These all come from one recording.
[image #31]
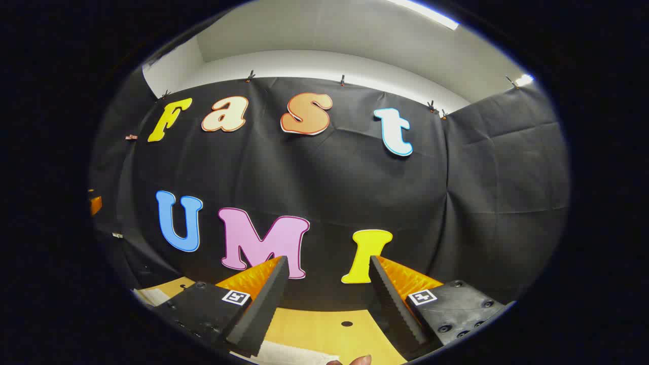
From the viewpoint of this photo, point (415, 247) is 61 cm away.
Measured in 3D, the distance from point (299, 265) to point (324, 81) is 96 cm.
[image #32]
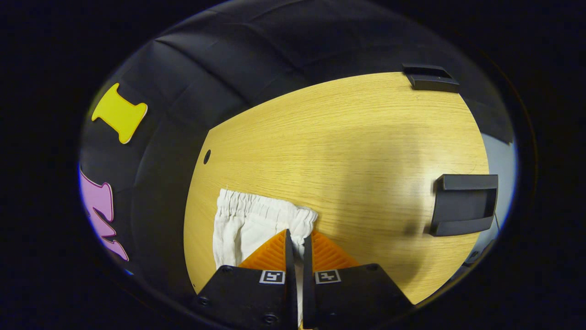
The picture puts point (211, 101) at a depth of 49 cm.
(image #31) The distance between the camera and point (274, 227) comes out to 56 cm.
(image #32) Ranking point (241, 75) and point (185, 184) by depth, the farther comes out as point (185, 184).
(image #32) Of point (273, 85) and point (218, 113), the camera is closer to point (273, 85).
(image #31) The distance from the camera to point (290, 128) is 59 cm.
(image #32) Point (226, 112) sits 57 cm from the camera.
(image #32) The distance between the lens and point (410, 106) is 11 cm.
